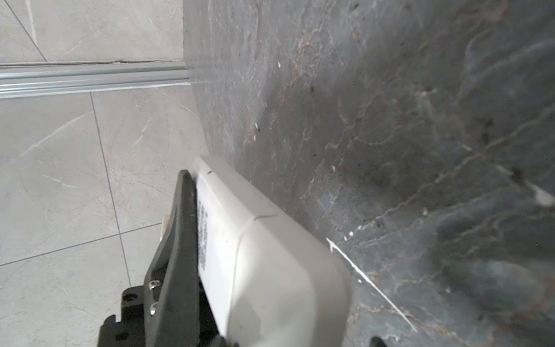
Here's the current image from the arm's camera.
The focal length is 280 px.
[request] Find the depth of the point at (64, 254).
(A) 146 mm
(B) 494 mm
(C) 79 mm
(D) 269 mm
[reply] (B)
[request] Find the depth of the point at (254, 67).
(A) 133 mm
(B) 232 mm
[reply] (B)
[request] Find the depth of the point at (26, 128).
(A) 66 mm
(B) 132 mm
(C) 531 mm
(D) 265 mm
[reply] (C)
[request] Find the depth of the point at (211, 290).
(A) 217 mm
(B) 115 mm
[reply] (B)
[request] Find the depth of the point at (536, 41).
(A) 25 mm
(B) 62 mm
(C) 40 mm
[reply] (B)
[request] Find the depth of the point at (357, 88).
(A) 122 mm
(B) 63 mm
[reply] (A)
